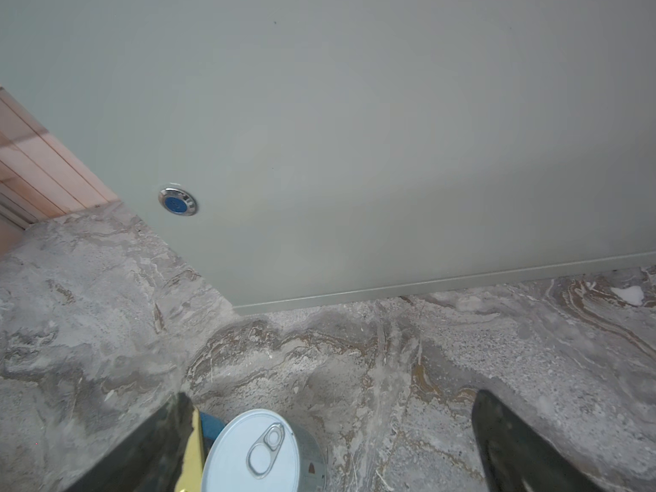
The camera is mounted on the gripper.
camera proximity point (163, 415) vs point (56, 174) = Point (163, 415)
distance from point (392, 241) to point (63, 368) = 18.3 inches
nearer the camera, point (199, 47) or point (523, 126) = Point (199, 47)
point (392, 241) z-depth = 9.6 inches
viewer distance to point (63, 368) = 15.3 inches
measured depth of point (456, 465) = 8.6 inches
